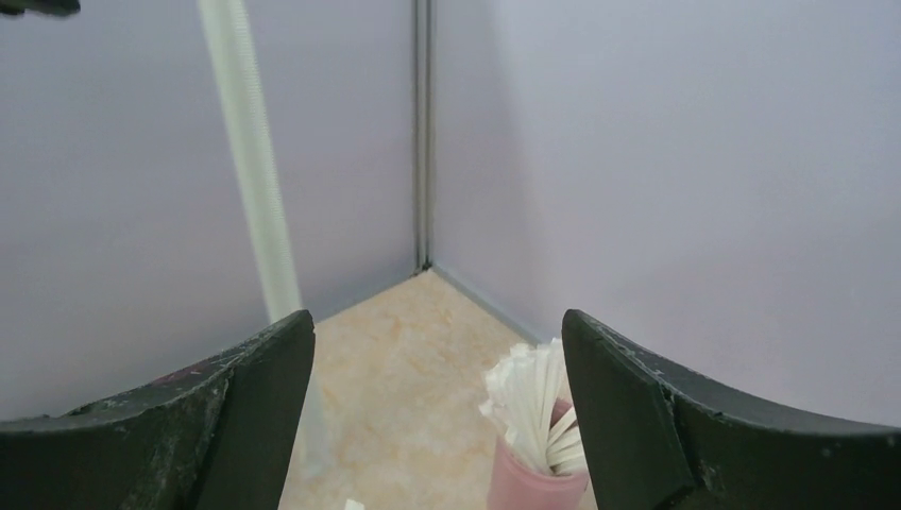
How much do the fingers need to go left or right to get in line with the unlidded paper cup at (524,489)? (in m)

Right: 0.080m.

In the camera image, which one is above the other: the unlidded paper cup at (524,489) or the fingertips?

The fingertips.

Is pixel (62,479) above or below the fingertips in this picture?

Below.

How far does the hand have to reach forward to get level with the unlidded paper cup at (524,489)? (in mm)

~42mm.

